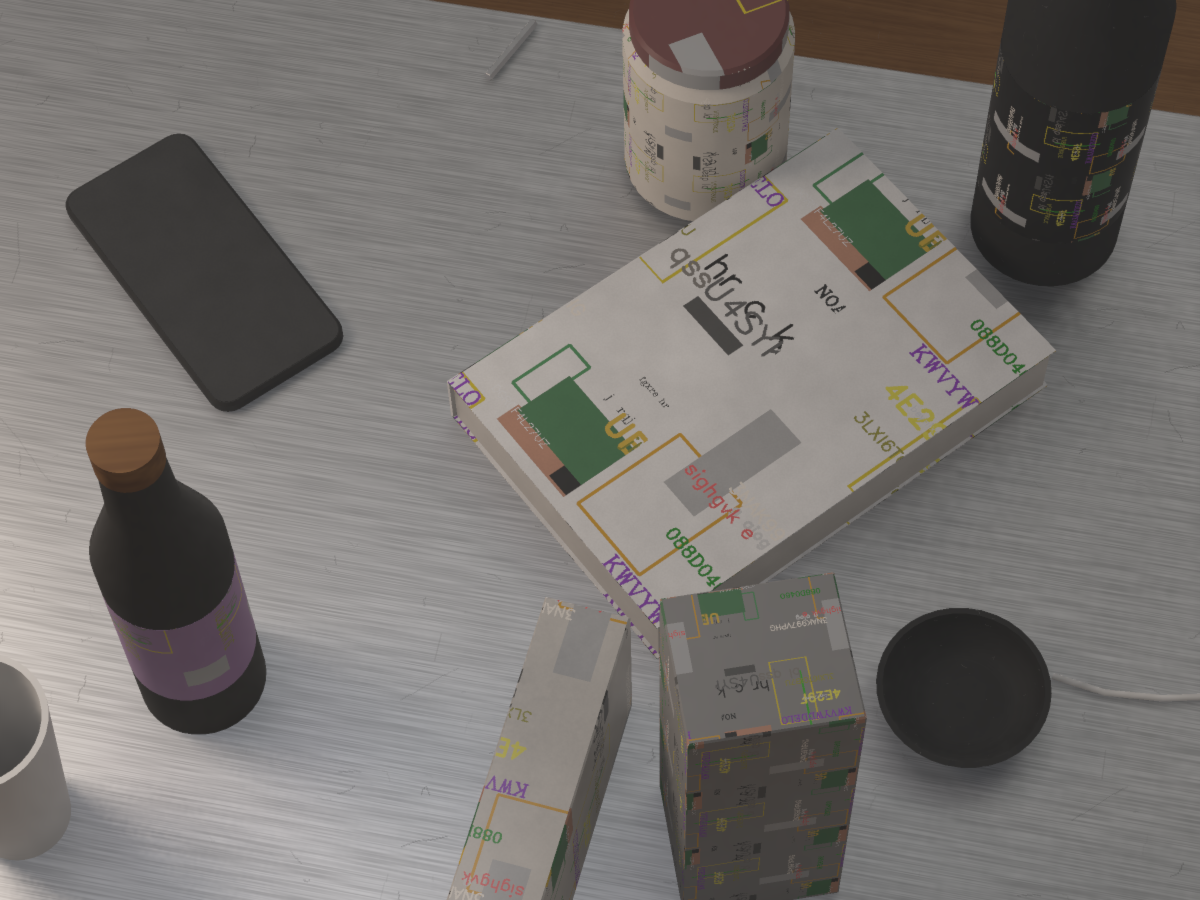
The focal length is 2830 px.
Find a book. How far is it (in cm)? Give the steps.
Position in the image: (749, 384)
Edge pixels: (544, 525), (949, 241)
Size in the image = √((949 - 544)² + (525 - 241)²) = 495 px
Real size ≈ 24.9 cm
Distance = focal length · real size / size in the image = 2830 · 24.9 / 495 = 142.4 cm
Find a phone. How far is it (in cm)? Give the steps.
Position in the image: (204, 272)
Edge pixels: (144, 316), (262, 226)
Size in the image = √((262 - 144)² + (316 - 226)²) = 148 px
Real size ≈ 7.8 cm
Distance = focal length · real size / size in the image = 2830 · 7.8 / 148 = 149.1 cm
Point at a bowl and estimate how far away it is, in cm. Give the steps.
Position in the image: (963, 687)
Edge pixels: (876, 688), (1050, 688)
Size in the image = 1050 - 876 = 174 px
Real size ≈ 8.1 cm
Distance = focal length · real size / size in the image = 2830 · 8.1 / 174 = 131.7 cm
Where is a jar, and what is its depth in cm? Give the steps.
Position in the image: (705, 98)
Edge pixels: (624, 110), (789, 110)
Size in the image = 789 - 624 = 165 px
Real size ≈ 8.2 cm
Distance = focal length · real size / size in the image = 2830 · 8.2 / 165 = 140.6 cm
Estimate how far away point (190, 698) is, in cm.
129.0
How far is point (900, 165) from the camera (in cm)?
147.5
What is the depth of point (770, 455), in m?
1.354
